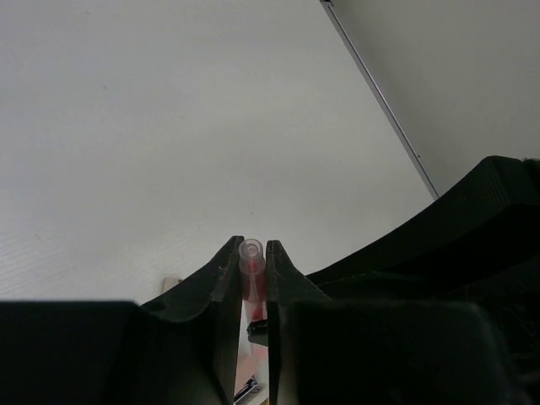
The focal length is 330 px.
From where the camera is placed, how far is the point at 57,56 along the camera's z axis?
0.334 m

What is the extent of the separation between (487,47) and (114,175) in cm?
65.3

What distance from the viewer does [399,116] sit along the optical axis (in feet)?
2.412

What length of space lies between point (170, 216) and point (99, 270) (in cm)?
8.5

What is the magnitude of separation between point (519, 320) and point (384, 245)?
0.171ft

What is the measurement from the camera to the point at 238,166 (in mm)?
410

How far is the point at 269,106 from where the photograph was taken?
1.554 feet

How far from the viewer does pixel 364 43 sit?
2.385 feet

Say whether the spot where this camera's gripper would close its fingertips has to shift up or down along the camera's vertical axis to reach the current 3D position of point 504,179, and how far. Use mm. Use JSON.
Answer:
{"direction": "up", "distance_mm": 26}

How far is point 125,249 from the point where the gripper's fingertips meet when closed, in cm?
20.5

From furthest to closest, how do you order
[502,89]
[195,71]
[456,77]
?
[456,77] → [502,89] → [195,71]

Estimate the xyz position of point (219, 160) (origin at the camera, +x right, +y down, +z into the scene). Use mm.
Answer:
(-57, -57, 398)

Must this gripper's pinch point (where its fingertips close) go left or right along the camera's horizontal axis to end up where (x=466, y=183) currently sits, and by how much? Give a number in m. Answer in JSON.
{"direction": "right", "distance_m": 0.073}

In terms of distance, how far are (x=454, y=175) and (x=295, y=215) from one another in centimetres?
46.2

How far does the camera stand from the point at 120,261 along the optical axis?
0.302 metres

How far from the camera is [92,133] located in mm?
327

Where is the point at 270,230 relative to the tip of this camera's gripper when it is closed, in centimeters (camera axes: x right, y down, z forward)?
(1.0, 1.1, 25.3)

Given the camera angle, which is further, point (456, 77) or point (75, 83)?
point (456, 77)

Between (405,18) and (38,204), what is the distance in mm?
709

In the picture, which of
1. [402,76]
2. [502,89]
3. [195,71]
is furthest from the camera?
[402,76]

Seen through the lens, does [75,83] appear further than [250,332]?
Yes

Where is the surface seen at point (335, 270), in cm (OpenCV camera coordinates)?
(2.9, 2.6, 13.8)

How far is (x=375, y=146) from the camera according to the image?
0.582 m

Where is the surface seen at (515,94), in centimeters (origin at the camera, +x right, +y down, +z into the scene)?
(44.2, -20.2, 57.9)

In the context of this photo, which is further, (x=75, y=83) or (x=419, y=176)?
(x=419, y=176)

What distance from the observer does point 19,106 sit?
300mm

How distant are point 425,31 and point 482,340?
2.492 feet
